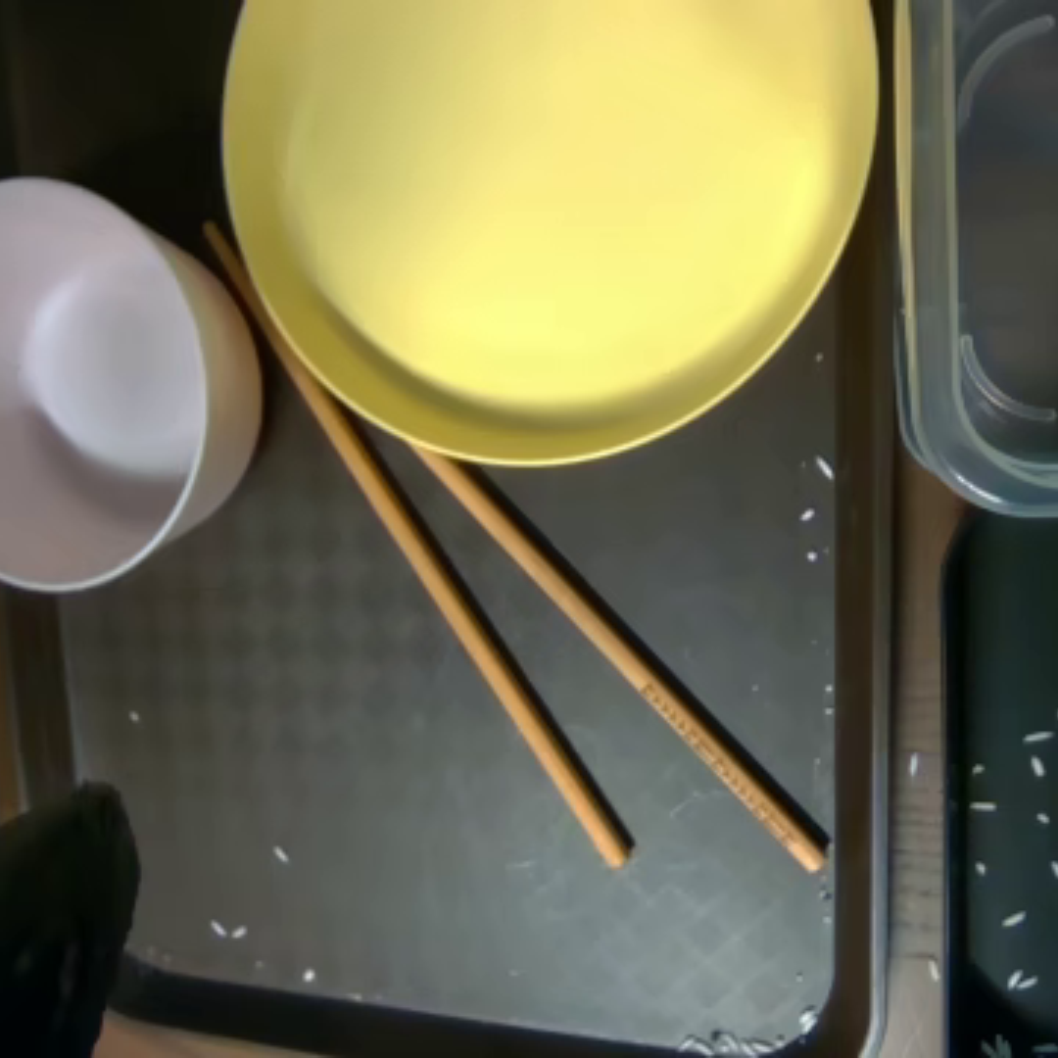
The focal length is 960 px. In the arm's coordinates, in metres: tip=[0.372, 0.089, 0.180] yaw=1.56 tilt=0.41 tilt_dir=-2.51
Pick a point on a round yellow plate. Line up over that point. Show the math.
Round yellow plate: at (545, 177)
Going straight down, the gripper lands at: (758, 584)
Offset right in the picture ~ -0.063 m
Offset up in the picture ~ 0.117 m
Picture right, in the arm's axes = (cos(yaw), sin(yaw)) = (cos(1.56), sin(1.56)) = (0.011, 1.000)
Picture up, in the arm's axes = (-sin(yaw), cos(yaw)) = (-1.000, 0.011)
Move = offset right * picture right + offset up * picture up = -0.063 * (0.011, 1.000) + 0.117 * (-1.000, 0.011) = (-0.118, -0.062) m
New position = tip + move = (0.372, 0.089) + (-0.118, -0.062) = (0.254, 0.027) m
Distance to move = sqrt((-0.118)**2 + (-0.062)**2) = 0.133 m
Lined up already (within 0.02 m)? 0.133 >= 0.02, so no
